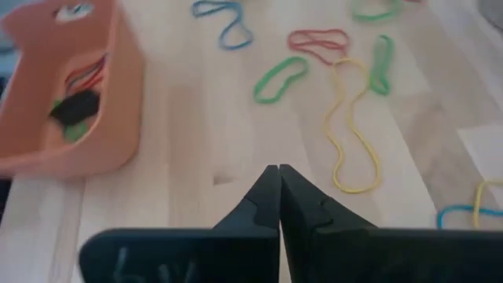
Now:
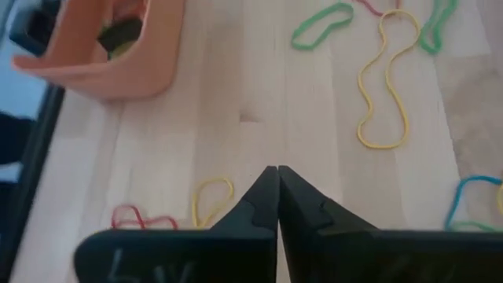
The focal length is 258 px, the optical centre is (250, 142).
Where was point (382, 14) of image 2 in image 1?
[332, 63]
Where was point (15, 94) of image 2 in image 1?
out of view
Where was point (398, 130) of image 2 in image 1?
[370, 171]
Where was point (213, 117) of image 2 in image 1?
[186, 183]
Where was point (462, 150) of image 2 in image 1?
[432, 182]
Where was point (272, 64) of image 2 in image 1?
[239, 121]
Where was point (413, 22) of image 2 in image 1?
[360, 68]
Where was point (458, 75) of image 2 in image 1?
[410, 112]
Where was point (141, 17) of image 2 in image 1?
[97, 88]
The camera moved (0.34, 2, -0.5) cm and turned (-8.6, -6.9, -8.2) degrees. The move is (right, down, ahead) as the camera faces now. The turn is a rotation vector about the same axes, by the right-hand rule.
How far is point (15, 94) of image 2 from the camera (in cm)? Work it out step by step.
In image 1: out of view, so can't triangulate
Depth by eye: about 33.7 cm
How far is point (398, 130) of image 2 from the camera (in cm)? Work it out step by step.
In image 1: (370, 171)
Lens distortion: small
Corrected for the turn = (370, 171) rotated by (8.6, 6.9, 8.2) degrees = (406, 153)
Disparity in y = 153 - 130 = 23 px
Pixels from centre = 153 - 142 = 11 px
Depth = (focal length * move down - pixels from centre * move ahead) / disparity = (258 * 2 - 11 * (-0.5)) / 23 = (516 - (-5.5)) / 23 = 521.5 / 23 = 22.7 cm
